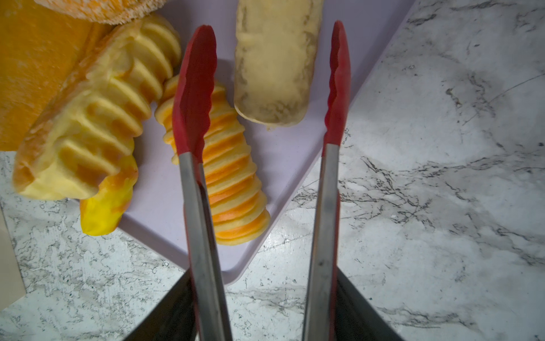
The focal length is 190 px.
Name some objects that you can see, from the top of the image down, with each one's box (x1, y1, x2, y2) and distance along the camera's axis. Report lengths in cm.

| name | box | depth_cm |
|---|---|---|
| light purple tray | [120, 0, 415, 284] | 18.6 |
| beige rectangular bread | [234, 0, 323, 127] | 12.6 |
| ridged yellow bread | [13, 15, 181, 200] | 10.3 |
| ridged yellow bread | [155, 76, 270, 245] | 15.6 |
| yellow toy food | [80, 155, 138, 236] | 16.9 |

